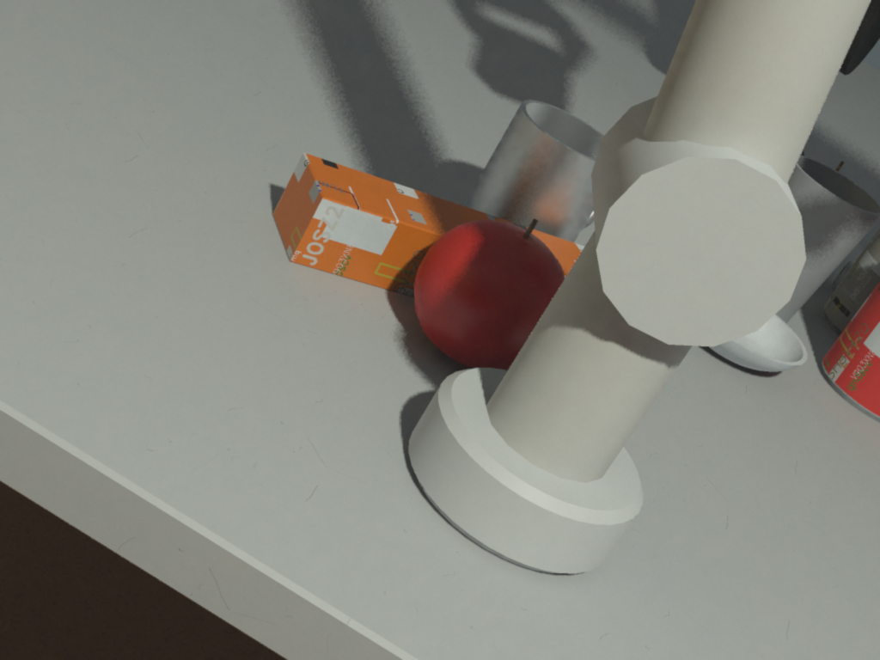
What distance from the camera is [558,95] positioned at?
118.6cm

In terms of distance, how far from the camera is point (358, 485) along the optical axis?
565 mm

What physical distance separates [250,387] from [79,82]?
0.25 meters

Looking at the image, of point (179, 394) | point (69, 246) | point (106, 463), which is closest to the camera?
point (106, 463)

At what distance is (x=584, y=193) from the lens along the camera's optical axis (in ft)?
2.59

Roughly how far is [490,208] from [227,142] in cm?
14.9

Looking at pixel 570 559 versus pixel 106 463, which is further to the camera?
pixel 570 559

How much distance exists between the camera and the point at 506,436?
0.57 m

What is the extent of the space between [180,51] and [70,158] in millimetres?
202

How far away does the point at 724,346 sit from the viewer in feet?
2.79

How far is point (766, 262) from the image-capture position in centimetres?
51.3

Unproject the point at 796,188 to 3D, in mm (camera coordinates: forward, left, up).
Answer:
(926, -230, 91)

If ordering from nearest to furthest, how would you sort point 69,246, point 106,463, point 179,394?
point 106,463, point 179,394, point 69,246

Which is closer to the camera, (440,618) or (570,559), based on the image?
(440,618)

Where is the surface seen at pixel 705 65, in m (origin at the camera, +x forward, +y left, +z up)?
(0.505, -0.094, 0.093)

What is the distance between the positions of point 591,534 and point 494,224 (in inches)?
6.85

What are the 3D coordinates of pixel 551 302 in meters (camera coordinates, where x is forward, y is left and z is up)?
(0.569, -0.044, 0.011)

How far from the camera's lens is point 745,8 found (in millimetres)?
492

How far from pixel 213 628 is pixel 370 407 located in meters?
0.85

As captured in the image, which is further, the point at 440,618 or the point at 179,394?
the point at 179,394

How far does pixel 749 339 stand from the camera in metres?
0.91

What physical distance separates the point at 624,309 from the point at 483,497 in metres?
0.10

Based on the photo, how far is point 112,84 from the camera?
0.77 metres
